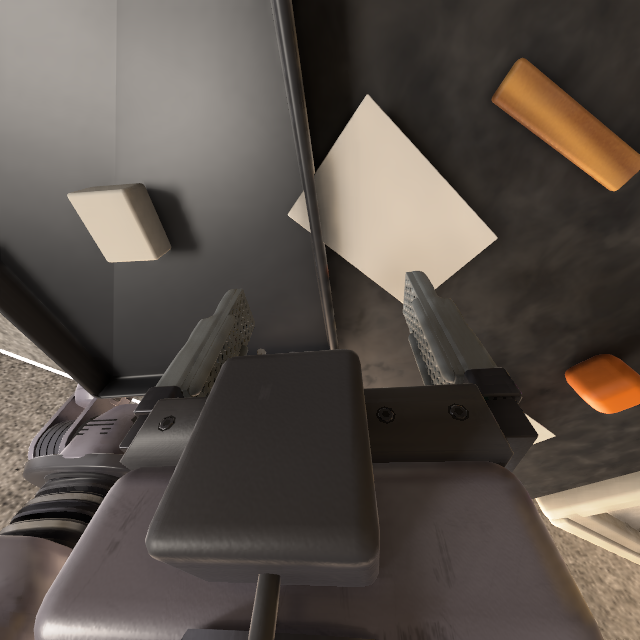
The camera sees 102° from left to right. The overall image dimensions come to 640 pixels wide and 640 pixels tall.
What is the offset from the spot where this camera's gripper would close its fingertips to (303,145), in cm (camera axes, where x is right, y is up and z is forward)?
(-1.4, 10.8, 1.9)

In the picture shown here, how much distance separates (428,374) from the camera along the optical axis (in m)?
0.11

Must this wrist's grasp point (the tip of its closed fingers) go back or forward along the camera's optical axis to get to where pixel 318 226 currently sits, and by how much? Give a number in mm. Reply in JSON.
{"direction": "forward", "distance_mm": 54}

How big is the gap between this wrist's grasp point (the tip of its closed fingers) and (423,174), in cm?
13.5

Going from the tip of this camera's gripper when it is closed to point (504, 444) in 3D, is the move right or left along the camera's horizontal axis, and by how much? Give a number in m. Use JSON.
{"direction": "right", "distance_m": 0.038}

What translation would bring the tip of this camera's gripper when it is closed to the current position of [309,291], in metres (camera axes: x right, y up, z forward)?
(-0.014, 0.019, 0.128)

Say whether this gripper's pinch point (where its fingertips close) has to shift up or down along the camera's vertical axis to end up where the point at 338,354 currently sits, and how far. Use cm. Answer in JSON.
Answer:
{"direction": "down", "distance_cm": 2.0}

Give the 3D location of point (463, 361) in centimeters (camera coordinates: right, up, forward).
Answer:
(4.9, -1.4, 8.8)

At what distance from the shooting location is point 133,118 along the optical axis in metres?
0.20

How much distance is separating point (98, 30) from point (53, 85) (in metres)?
0.06

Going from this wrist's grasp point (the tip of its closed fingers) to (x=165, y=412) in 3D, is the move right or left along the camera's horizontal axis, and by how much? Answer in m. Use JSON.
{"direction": "left", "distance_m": 0.048}

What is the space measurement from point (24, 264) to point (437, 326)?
411 millimetres

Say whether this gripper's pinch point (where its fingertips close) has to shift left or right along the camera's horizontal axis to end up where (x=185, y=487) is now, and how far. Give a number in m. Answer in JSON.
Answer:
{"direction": "left", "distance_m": 0.022}

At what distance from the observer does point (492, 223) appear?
24.2cm

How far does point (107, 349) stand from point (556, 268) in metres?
0.55

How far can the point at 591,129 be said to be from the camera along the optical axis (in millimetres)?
191

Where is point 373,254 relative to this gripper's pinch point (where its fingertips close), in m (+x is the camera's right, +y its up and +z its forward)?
(0.048, 0.049, 0.084)

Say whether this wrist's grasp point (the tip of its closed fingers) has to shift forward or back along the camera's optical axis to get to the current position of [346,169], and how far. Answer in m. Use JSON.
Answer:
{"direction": "forward", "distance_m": 0.043}

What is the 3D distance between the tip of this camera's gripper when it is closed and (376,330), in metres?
0.18

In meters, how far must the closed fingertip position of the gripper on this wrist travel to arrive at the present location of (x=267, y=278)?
0.14
